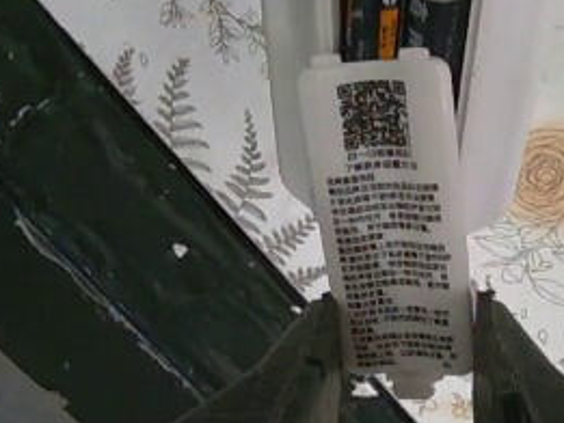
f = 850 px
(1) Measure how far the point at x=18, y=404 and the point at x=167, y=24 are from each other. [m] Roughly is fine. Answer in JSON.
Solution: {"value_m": 0.19}
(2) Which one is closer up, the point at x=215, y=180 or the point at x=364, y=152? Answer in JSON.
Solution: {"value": "point at x=364, y=152"}
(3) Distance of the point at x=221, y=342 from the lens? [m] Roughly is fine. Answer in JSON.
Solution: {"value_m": 0.36}
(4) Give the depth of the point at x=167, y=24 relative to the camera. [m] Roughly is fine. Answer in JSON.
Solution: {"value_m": 0.31}
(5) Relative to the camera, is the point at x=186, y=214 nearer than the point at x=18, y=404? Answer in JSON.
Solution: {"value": true}
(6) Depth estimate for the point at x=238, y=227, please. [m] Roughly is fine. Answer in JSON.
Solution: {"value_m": 0.34}
